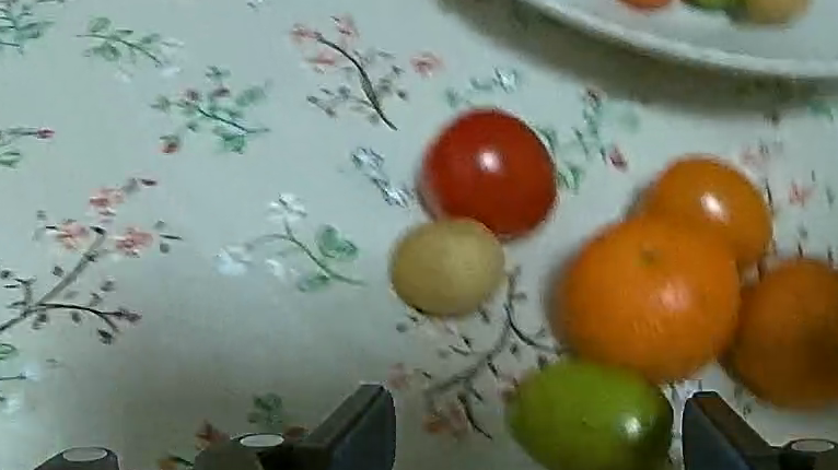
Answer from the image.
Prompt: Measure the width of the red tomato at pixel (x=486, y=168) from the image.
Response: approx. 3.4 centimetres

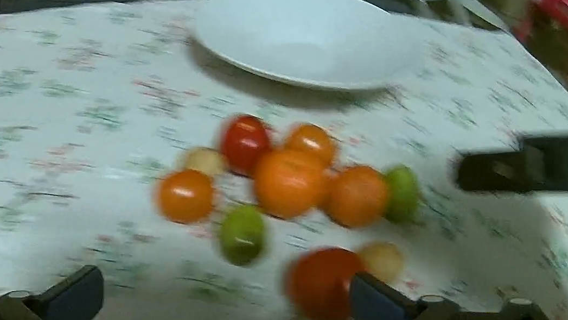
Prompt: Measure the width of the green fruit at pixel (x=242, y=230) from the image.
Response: approx. 2.3 centimetres

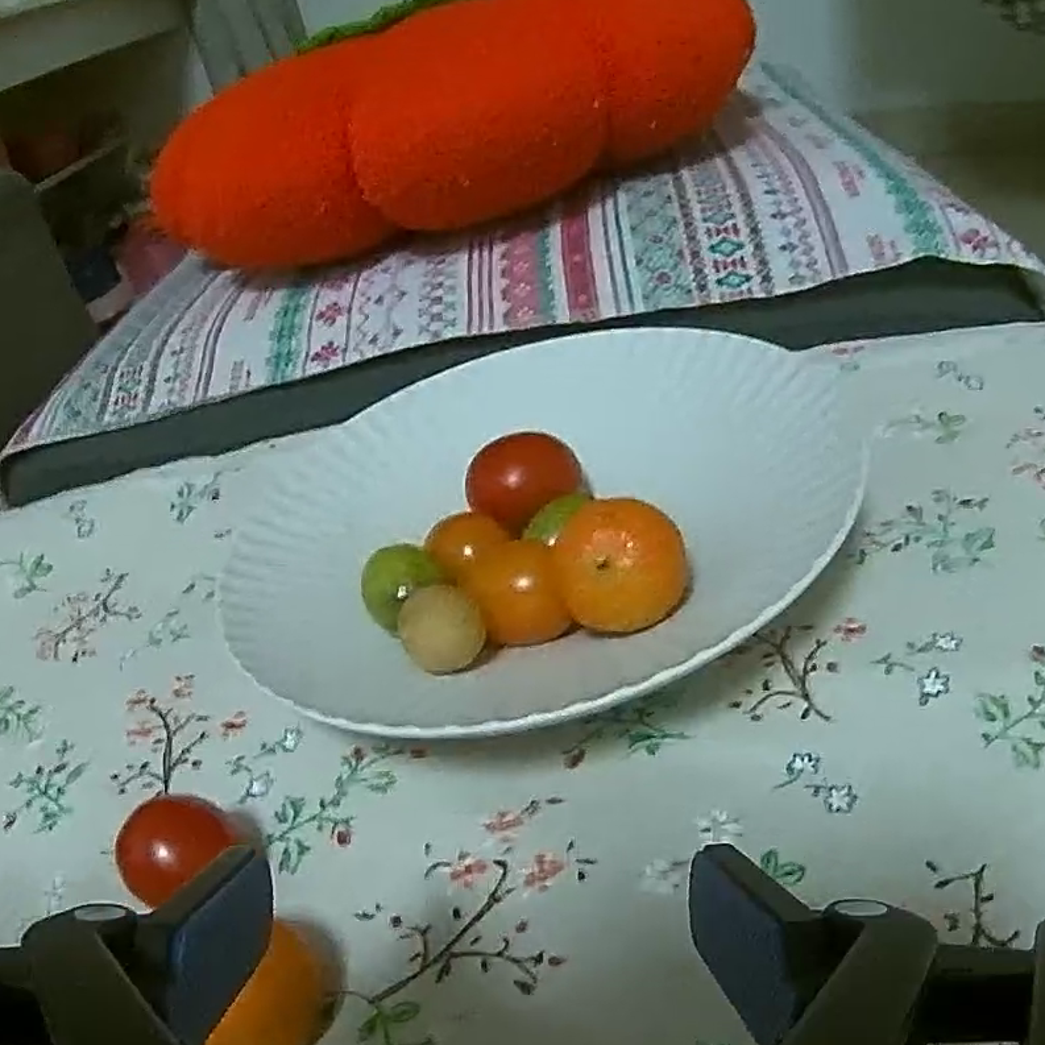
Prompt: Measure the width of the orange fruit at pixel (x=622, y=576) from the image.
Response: approx. 3.5 centimetres

